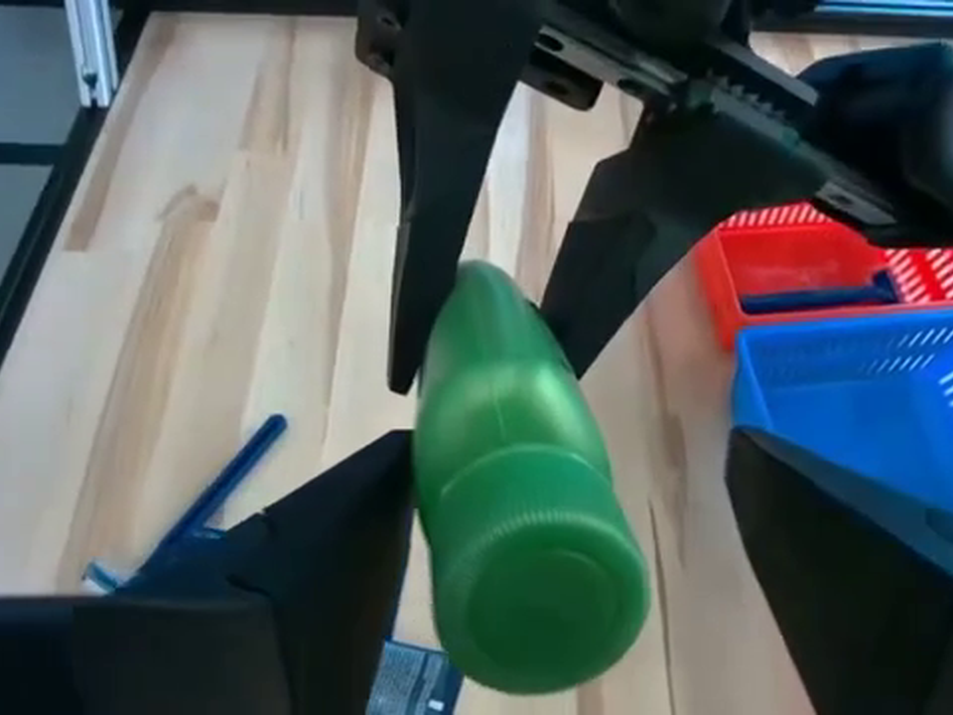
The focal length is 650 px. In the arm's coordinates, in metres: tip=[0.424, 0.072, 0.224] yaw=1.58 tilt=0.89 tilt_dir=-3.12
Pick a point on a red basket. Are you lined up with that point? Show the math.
Red basket: pixel (777, 249)
Spot straight below the gripper: (553, 642)
Gap right in the picture: about 0.150 m
Gap up in the picture: about 0.239 m
Picture right, in the arm's axes = (cos(yaw), sin(yaw)) = (cos(1.58), sin(1.58)) = (-0.009, 1.000)
Picture up, in the arm's axes = (-sin(yaw), cos(yaw)) = (-1.000, -0.009)
Move = gap right * picture right + gap up * picture up = 0.150 * (-0.009, 1.000) + 0.239 * (-1.000, -0.009) = (-0.240, 0.148) m
Target = tip + move = (0.424, 0.072) + (-0.240, 0.148) = (0.184, 0.220) m
Distance to move = sqrt((-0.240)^2 + 0.148^2) = 0.282 m
Lined up (within 0.02 m)? 0.282 >= 0.02, so no
